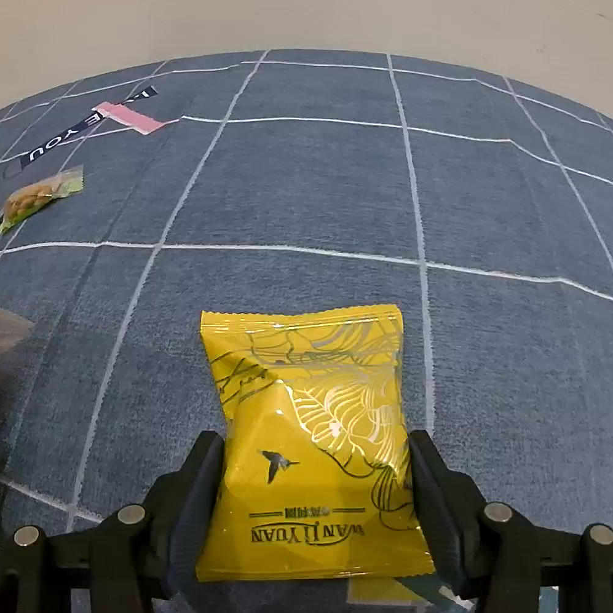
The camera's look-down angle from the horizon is 56 deg.
